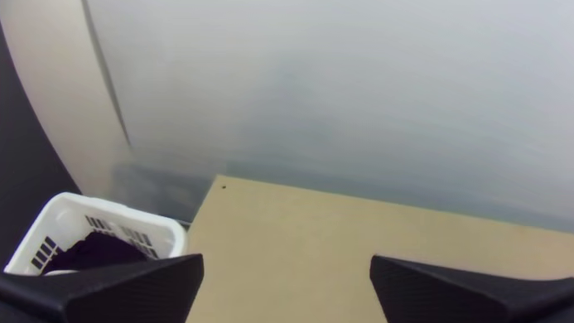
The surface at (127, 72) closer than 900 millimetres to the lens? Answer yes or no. Yes
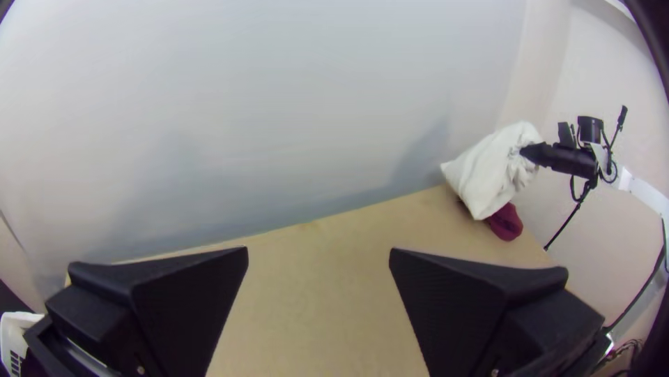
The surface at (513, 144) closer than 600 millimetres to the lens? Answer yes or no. Yes
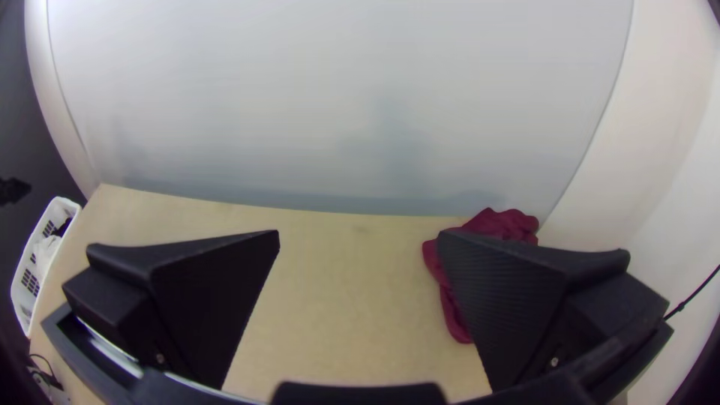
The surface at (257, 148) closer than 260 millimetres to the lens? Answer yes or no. No
